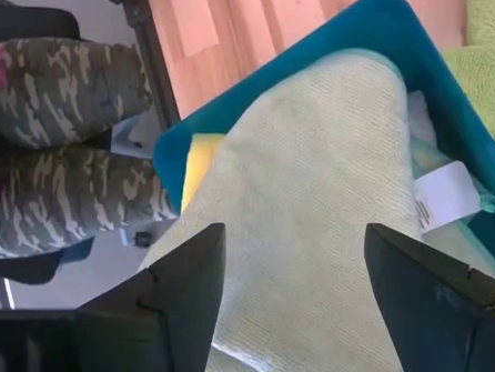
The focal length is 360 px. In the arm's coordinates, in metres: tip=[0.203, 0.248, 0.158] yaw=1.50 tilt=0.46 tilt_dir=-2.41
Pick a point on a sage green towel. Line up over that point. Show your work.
Sage green towel: pixel (315, 194)
Going straight down, the gripper lands at: (340, 199)
Gap right in the picture ≈ -0.014 m
Gap up in the picture ≈ 0.002 m
Picture right, in the arm's axes = (cos(yaw), sin(yaw)) = (cos(1.50), sin(1.50)) = (0.071, 0.997)
Picture up, in the arm's axes = (-sin(yaw), cos(yaw)) = (-0.997, 0.071)
Move = gap right × picture right + gap up × picture up = -0.014 × (0.071, 0.997) + 0.002 × (-0.997, 0.071) = (-0.003, -0.014) m
New position = tip + move = (0.203, 0.248) + (-0.003, -0.014) = (0.200, 0.234) m
Length of the move = √((-0.003)² + (-0.014)²) = 0.014 m
Lined up before moving (within 0.02 m)? 0.014 < 0.02, so yes
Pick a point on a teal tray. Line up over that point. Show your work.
Teal tray: pixel (371, 22)
Going straight down, the gripper lands at: (340, 199)
Gap right in the picture ≈ 0.015 m
Gap up in the picture ≈ 0.106 m
Picture right, in the arm's axes = (cos(yaw), sin(yaw)) = (cos(1.50), sin(1.50)) = (0.071, 0.997)
Picture up, in the arm's axes = (-sin(yaw), cos(yaw)) = (-0.997, 0.071)
Move = gap right × picture right + gap up × picture up = 0.015 × (0.071, 0.997) + 0.106 × (-0.997, 0.071) = (-0.105, 0.022) m
New position = tip + move = (0.203, 0.248) + (-0.105, 0.022) = (0.098, 0.270) m
Length of the move = √((-0.105)² + 0.022²) = 0.107 m
Lined up before moving (within 0.02 m)? 0.107 ≥ 0.02, so no
